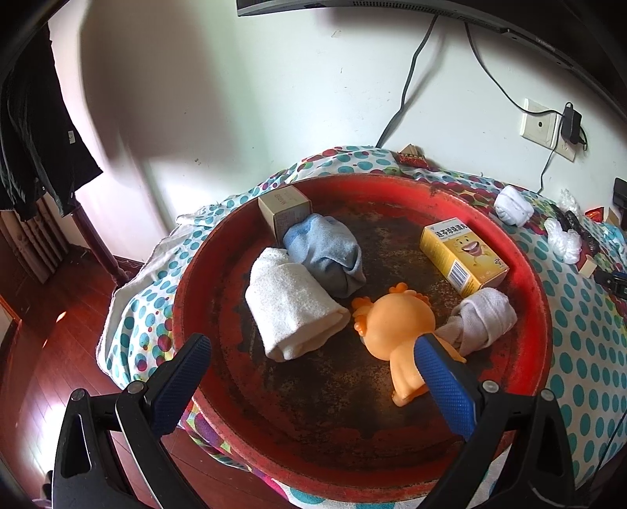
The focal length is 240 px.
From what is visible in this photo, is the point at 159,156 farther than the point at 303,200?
Yes

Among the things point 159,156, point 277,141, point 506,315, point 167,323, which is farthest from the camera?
point 159,156

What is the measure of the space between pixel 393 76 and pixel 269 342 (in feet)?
1.478

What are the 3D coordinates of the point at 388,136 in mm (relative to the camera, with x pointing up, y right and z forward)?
(248, 146, 399)

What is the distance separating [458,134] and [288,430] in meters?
0.509

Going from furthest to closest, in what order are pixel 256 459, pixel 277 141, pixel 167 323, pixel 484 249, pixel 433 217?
pixel 277 141 → pixel 167 323 → pixel 433 217 → pixel 484 249 → pixel 256 459

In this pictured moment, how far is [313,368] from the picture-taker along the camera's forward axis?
163 millimetres

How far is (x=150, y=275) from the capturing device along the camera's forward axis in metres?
0.444

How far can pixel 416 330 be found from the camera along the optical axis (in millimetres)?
135

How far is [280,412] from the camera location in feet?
0.459

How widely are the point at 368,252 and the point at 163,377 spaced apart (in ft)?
0.707

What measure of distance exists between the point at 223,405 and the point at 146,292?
359 mm

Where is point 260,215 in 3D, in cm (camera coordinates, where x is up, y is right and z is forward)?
(5.7, -6.0, 26.7)

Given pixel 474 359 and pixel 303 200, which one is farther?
pixel 303 200

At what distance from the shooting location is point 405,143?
397mm

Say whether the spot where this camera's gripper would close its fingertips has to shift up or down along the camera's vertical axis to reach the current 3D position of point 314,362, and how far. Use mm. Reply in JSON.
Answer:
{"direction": "down", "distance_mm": 35}

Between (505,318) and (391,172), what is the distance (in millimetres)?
279

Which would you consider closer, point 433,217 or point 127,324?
point 433,217

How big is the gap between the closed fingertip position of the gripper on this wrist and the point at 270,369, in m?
0.061

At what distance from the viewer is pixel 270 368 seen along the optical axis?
16.4 centimetres

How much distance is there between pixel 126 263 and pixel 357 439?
1.427 meters

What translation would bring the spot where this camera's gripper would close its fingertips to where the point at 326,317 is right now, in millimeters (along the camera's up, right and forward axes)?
(3, 9, 18)

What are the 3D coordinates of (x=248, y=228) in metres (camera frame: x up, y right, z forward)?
(0.042, -0.072, 0.260)

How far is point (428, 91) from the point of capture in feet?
1.017

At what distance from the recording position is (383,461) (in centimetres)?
11.0

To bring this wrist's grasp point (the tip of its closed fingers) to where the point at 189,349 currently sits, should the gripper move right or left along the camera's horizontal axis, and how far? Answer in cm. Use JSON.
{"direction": "left", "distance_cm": 5.0}

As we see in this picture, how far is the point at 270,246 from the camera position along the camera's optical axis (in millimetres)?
259
